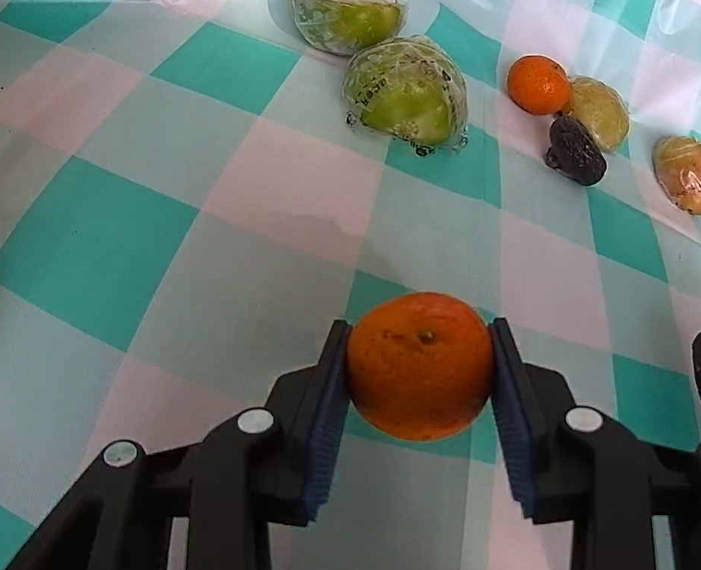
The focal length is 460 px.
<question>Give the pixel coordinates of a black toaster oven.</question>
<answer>Not in frame</answer>
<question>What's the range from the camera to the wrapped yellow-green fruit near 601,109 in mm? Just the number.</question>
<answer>252</answer>
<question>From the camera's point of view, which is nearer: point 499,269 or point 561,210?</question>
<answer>point 499,269</answer>
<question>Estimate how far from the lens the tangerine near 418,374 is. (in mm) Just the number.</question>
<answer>100</answer>
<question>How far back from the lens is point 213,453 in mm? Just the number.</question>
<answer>73</answer>
